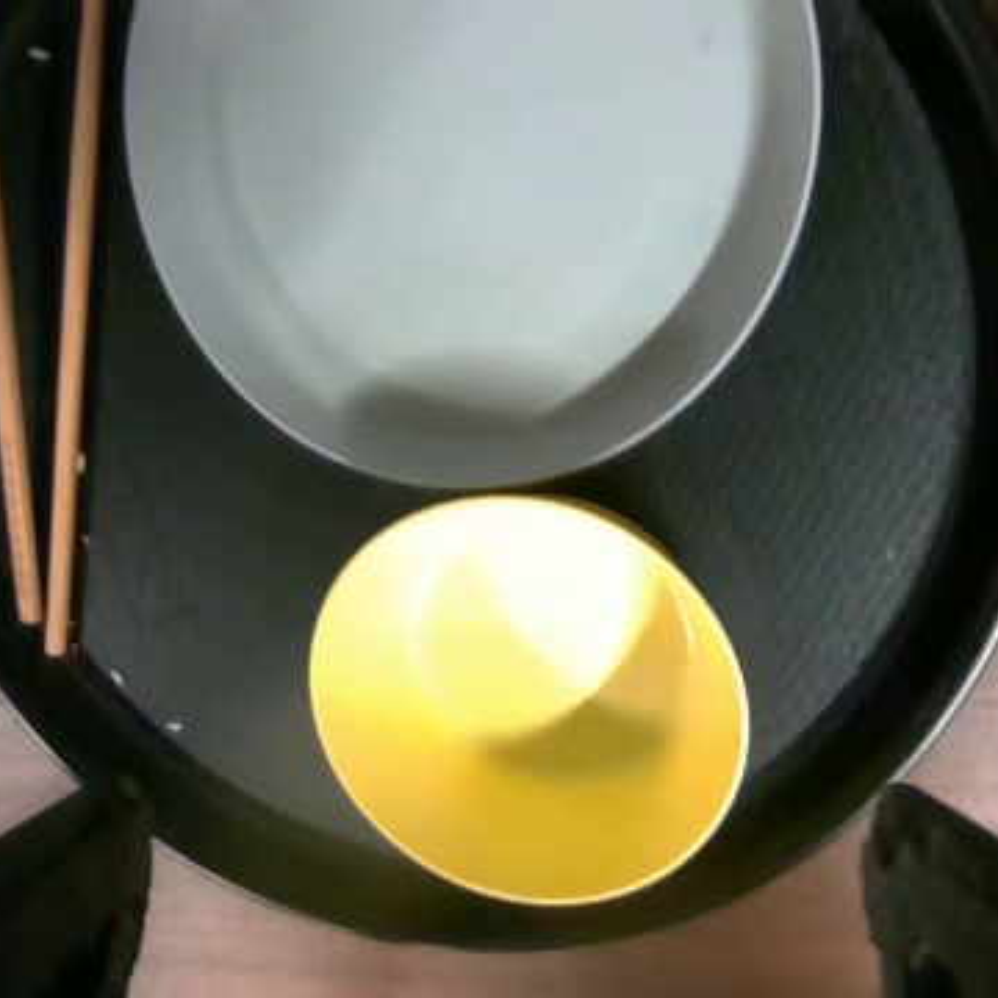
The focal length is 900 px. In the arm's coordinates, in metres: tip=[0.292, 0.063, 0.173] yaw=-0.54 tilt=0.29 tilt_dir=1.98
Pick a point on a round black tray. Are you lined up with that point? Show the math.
Round black tray: pixel (838, 489)
Where the gripper would land: (652, 465)
Offset right in the image ≈ 0.051 m
Offset up in the image ≈ -0.004 m
Image right, in the arm's axes = (cos(yaw), sin(yaw)) = (cos(-0.54), sin(-0.54)) = (0.858, -0.514)
Image up, in the arm's axes = (-sin(yaw), cos(yaw)) = (0.514, 0.858)
Move = offset right × image right + offset up × image up = 0.051 × (0.858, -0.514) + (-0.004) × (0.514, 0.858) = (0.042, -0.030) m
Goal = tip + move = (0.292, 0.063) + (0.042, -0.030) = (0.334, 0.033) m
Length of the move = √(0.042² + (-0.030)²) = 0.052 m
Lined up (within 0.02 m)? 0.052 ≥ 0.02, so no
